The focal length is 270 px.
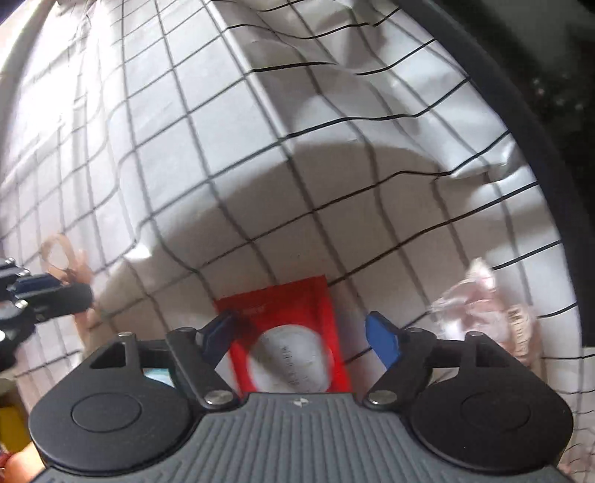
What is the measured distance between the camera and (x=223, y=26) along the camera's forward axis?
0.145 m

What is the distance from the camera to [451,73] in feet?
0.471

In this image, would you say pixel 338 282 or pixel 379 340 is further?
pixel 338 282

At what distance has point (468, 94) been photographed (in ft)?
0.462

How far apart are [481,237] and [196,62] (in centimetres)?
22.2

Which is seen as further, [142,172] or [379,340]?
[142,172]

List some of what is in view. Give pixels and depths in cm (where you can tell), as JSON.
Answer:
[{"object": "monitor", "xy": [557, 80]}, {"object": "red sachet", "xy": [293, 334], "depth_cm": 15.4}]

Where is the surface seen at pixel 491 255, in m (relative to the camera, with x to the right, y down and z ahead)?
(0.125, 0.003, 0.151)

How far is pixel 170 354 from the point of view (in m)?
0.076

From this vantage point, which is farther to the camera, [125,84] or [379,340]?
[125,84]

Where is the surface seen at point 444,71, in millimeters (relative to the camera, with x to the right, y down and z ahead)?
(102, -126, 146)

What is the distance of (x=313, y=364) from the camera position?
0.151 metres

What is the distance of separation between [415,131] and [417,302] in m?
0.112

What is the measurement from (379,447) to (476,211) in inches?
6.37

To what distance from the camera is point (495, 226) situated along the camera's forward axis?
0.147 meters

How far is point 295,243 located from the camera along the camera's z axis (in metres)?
0.162

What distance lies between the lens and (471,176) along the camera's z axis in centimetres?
15.3

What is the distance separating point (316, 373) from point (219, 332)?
7.5cm
